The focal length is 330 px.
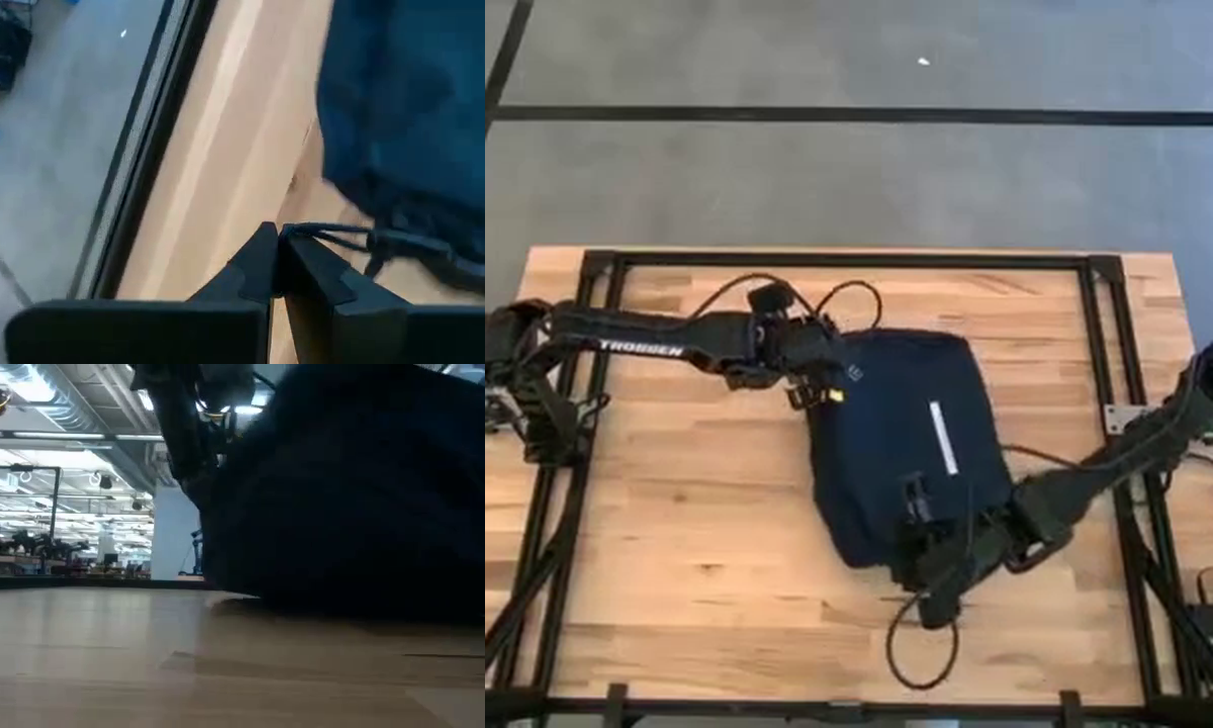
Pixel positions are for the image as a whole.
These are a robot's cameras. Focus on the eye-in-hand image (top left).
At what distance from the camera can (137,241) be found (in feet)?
1.100

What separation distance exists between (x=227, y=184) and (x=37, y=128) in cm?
219.7

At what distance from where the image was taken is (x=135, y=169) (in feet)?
1.086

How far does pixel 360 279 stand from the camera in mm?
68

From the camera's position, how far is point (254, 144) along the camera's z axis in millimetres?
277

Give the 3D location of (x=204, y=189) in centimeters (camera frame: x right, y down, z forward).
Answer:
(-3.4, 0.7, 30.0)

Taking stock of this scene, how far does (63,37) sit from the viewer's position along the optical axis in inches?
80.19

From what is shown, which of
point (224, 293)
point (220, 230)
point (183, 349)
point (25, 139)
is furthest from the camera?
point (25, 139)

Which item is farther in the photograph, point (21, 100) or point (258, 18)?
point (21, 100)

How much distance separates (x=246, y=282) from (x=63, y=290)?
1.914 meters

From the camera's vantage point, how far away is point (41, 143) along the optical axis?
2007 mm

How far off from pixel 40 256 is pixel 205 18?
196.6cm

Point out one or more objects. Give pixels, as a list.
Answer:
- thin dark zipper-pull cord [321, 235]

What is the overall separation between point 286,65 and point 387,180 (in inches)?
4.97

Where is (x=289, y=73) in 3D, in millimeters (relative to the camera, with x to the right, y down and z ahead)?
(38, -88, 265)

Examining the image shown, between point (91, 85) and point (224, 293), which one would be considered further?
point (91, 85)

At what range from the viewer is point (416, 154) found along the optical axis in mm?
198

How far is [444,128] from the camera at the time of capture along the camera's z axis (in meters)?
0.192
